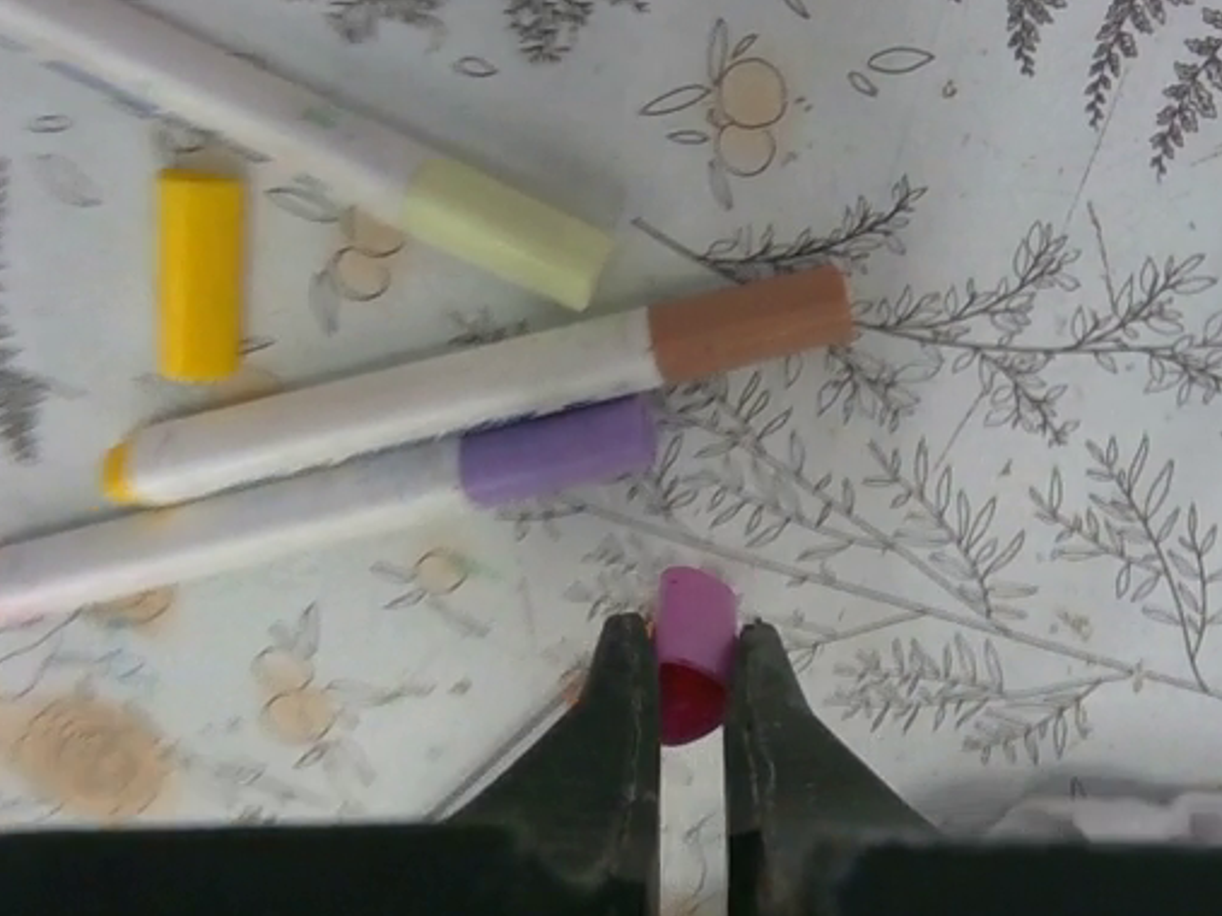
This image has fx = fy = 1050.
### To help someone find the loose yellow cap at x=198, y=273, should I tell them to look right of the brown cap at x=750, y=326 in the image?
no

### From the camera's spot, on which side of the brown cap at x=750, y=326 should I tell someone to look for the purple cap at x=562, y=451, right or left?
left

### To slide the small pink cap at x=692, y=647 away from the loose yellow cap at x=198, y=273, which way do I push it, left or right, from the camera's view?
right

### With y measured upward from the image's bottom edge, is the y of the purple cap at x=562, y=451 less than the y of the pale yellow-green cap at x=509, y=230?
yes

